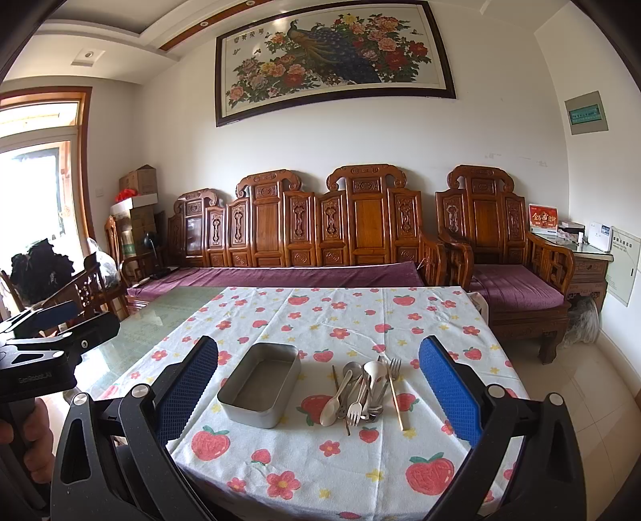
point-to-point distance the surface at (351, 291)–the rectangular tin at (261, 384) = 0.538 metres
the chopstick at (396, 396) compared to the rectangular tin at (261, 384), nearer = the chopstick
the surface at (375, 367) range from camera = 0.495 metres
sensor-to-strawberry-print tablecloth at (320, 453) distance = 0.332 metres
